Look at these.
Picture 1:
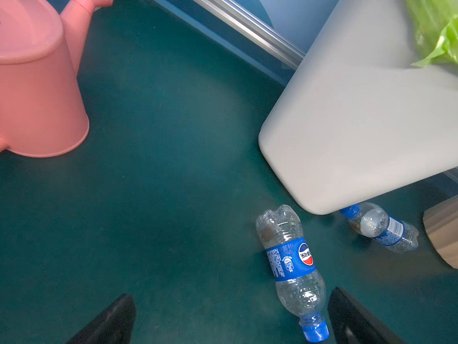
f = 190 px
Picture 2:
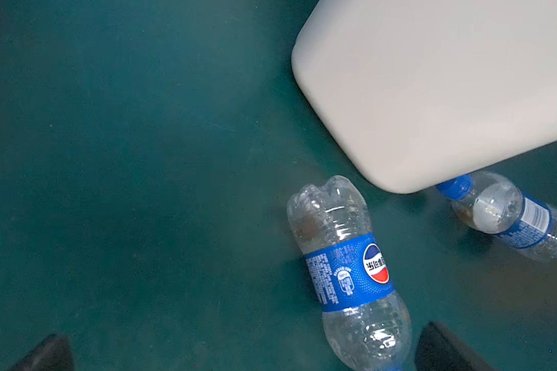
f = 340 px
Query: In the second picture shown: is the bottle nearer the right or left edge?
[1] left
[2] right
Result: [2]
